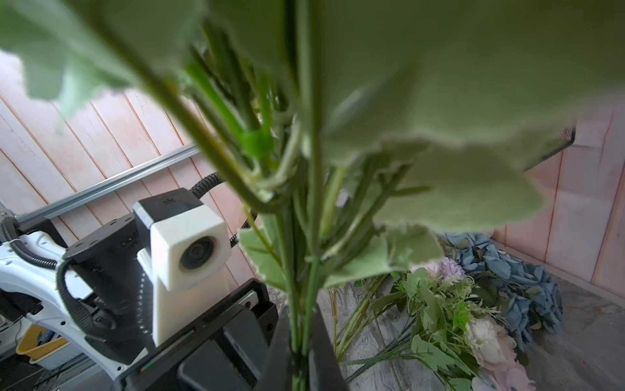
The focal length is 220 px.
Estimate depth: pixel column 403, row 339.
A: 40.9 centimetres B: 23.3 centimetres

A

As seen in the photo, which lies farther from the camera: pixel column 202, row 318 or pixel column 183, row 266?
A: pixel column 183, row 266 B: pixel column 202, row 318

B

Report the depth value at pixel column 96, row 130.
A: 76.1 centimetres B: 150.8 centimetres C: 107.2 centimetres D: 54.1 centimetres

D

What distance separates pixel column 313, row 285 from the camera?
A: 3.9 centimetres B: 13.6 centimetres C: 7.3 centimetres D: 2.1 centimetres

C

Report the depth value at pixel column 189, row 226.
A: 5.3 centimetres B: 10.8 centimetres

B

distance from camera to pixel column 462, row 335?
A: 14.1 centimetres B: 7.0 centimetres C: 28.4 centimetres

C

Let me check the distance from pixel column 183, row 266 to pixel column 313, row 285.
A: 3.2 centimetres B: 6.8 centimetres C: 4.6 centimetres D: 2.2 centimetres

B

